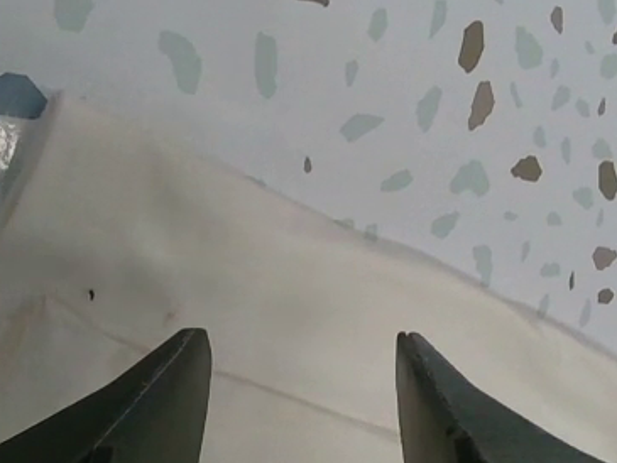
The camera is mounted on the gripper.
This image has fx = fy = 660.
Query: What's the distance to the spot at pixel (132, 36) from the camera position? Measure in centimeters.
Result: 18.0 centimeters
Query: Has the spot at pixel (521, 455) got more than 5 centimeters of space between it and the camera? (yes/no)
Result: yes
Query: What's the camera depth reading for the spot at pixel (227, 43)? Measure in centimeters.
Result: 19.5 centimeters
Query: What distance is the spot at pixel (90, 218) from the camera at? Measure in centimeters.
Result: 18.0 centimeters
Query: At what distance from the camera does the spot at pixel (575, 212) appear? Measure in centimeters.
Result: 29.9 centimeters
